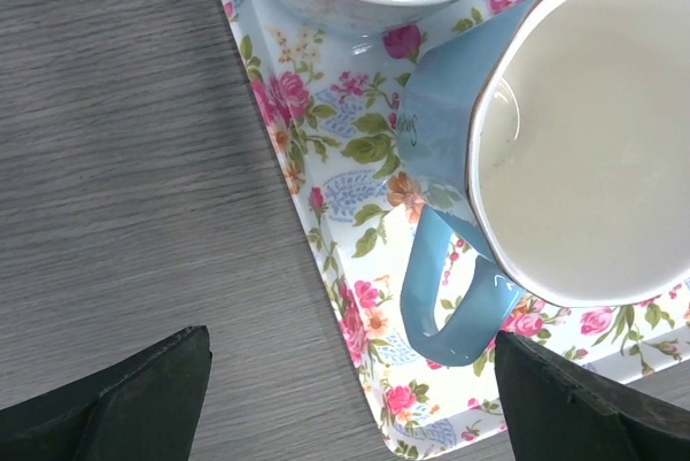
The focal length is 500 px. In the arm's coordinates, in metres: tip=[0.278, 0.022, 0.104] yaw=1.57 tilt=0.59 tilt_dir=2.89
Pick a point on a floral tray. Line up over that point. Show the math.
Floral tray: pixel (327, 79)
Where the gripper would land: (324, 268)
Error right in the picture ≈ 0.003 m
Error up in the picture ≈ 0.079 m
Picture right, in the arm's axes = (cos(yaw), sin(yaw)) = (cos(1.57), sin(1.57)) = (0.001, 1.000)
Picture up, in the arm's axes = (-sin(yaw), cos(yaw)) = (-1.000, 0.001)
Move = error right * picture right + error up * picture up = 0.003 * (0.001, 1.000) + 0.079 * (-1.000, 0.001) = (-0.079, 0.003) m
Target = tip + move = (0.278, 0.022) + (-0.079, 0.003) = (0.199, 0.025) m
Distance to move = sqrt((-0.079)^2 + 0.003^2) = 0.079 m
Lined up to begin with (within 0.02 m)? 0.079 >= 0.02, so no
